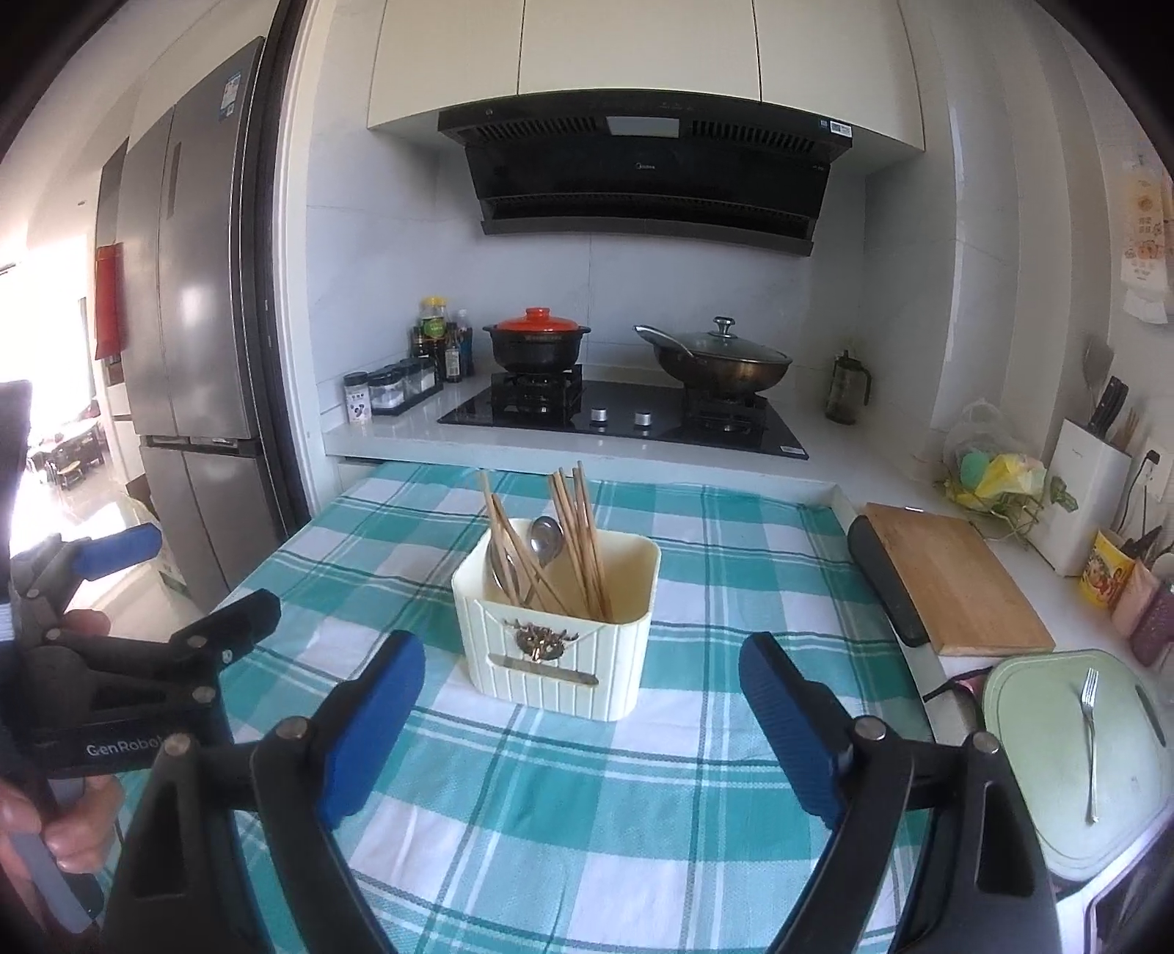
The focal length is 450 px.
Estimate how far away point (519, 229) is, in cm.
104.4
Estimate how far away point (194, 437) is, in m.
0.894
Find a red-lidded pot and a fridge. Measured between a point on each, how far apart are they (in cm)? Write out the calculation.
Red-lidded pot: at (540, 343), depth ≈ 93.9 cm
Fridge: at (238, 531), depth ≈ 100.6 cm
Gap across the image ≈ 97.4 cm
Depth gap = 100.6 - 93.9 = 6.7 cm
Straight-line distance = √(gap across the image² + depth gap²) = √(97.4² + 6.7²) = 97.6 cm
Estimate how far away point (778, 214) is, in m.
0.872
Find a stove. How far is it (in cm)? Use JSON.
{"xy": [564, 402], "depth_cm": 99.4}
